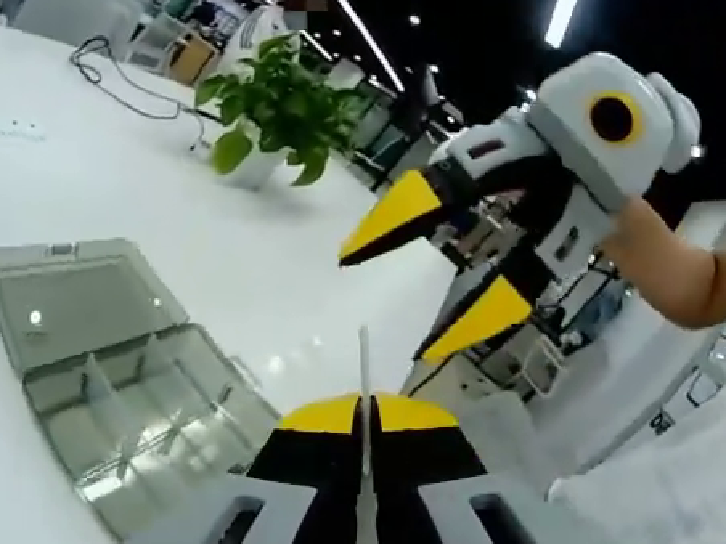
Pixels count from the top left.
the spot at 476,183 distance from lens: 143 millimetres
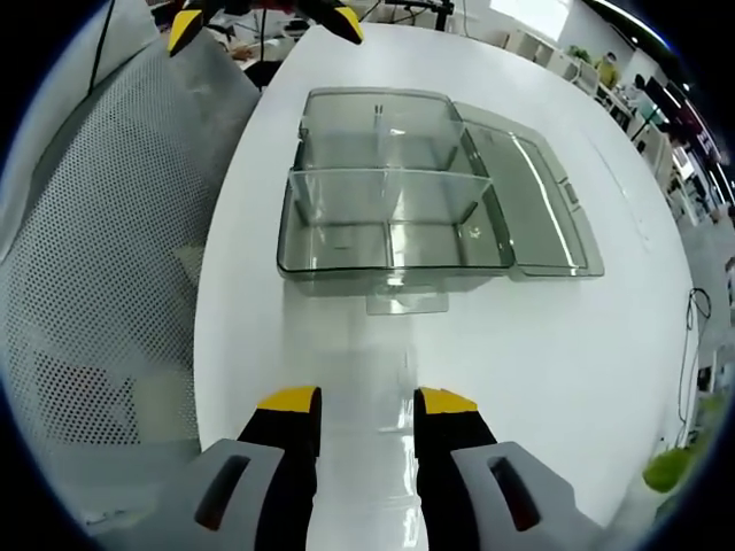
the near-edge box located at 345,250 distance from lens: 154 millimetres
